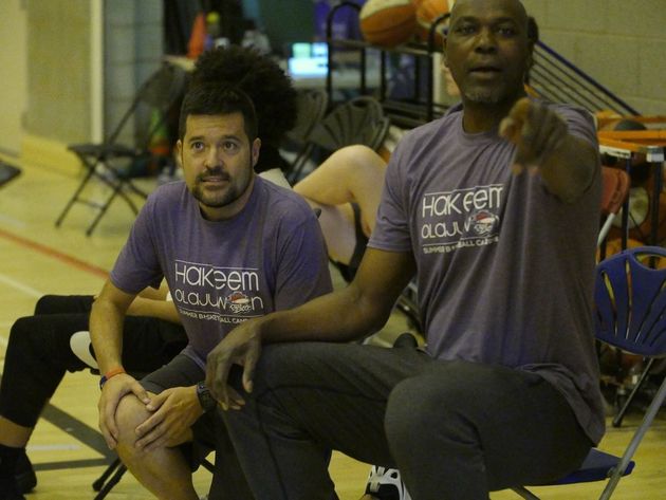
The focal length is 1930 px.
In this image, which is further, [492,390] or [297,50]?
[297,50]

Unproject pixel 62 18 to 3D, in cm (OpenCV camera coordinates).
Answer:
(-208, -179, 1491)

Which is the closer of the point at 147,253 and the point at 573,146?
the point at 573,146

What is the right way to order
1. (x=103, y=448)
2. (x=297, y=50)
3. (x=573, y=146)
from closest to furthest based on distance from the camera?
1. (x=573, y=146)
2. (x=103, y=448)
3. (x=297, y=50)

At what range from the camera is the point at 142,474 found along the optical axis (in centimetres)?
444

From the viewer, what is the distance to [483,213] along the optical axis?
3759 mm

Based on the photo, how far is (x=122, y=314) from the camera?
15.6 ft

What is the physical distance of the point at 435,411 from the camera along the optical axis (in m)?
3.44

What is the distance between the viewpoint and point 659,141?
681 cm

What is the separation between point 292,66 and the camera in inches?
490

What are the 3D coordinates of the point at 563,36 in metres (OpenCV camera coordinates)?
(1.09, -1.01, 9.12)

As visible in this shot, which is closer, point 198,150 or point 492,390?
point 492,390

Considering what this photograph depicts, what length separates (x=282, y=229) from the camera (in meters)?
4.45

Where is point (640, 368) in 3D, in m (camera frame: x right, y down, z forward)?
(1.09, 0.42, 6.87)

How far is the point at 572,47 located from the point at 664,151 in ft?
8.57

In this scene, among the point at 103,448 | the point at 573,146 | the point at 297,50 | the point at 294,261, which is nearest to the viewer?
the point at 573,146

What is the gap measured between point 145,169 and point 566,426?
430 inches

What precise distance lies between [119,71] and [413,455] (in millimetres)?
11322

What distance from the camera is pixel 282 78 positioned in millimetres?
5422

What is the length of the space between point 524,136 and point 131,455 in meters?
1.55

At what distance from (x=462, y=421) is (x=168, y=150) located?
33.8ft

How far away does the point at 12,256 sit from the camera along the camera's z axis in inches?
430

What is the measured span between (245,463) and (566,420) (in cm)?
66
